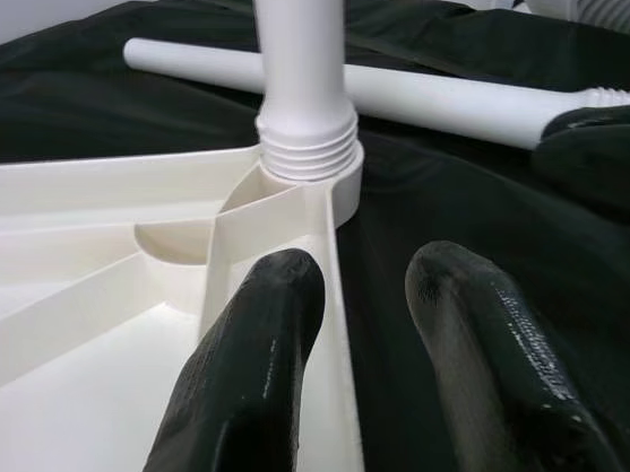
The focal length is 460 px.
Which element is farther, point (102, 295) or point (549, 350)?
point (102, 295)

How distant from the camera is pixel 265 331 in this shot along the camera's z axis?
0.221 feet

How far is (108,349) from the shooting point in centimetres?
20.0

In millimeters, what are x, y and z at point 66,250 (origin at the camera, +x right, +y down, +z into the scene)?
(-121, 7, 227)

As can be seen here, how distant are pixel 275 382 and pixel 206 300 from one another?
0.139 m

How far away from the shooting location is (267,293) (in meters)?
0.076

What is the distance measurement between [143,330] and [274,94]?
125 mm

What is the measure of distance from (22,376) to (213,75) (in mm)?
264

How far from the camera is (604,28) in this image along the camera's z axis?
1.313 feet

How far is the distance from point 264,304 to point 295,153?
162mm

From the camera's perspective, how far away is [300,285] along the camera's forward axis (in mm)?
78

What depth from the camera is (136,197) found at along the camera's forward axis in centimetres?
26.2

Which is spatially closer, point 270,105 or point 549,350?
point 549,350

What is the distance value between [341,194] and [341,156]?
0.066 ft

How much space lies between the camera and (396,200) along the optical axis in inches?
10.97

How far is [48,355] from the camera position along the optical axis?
19.4 cm

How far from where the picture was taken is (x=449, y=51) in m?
0.424

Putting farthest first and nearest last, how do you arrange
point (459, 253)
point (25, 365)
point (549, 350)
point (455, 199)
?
point (455, 199) > point (25, 365) > point (459, 253) > point (549, 350)

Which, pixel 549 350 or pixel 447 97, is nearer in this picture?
pixel 549 350

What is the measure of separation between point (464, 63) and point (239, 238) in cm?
29.2

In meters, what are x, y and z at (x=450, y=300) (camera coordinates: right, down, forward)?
(0.022, 0.011, 0.076)

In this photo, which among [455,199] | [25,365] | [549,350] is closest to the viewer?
[549,350]

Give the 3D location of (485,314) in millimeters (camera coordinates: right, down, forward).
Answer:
(25, 12, 68)
